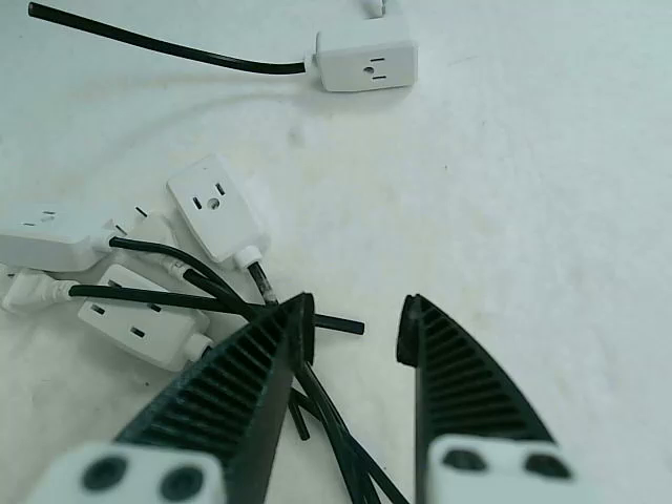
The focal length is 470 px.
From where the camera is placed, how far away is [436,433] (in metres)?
0.09

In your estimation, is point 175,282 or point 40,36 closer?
point 175,282

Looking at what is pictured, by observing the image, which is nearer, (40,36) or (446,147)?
(446,147)

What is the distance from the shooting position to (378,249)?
213 mm

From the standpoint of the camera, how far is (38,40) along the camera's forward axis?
0.953 ft

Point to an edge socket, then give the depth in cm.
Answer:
(47, 236), 20.3 cm

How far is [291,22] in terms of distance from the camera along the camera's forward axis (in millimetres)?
272

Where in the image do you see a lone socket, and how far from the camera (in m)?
(366, 58), 0.223 m

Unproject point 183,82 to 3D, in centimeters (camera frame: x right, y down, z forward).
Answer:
(-9.0, -9.4, 26.3)

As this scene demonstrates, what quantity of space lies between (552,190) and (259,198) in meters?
0.14

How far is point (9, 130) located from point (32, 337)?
0.13m

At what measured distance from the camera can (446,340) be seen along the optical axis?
4.41 inches

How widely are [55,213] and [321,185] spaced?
0.12 m

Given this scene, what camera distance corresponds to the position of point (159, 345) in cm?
18.8

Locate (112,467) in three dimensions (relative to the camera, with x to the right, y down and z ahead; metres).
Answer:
(-0.036, 0.033, 0.072)

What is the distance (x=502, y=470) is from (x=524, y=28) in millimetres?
245

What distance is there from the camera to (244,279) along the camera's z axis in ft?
0.70

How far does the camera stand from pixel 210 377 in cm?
9.9
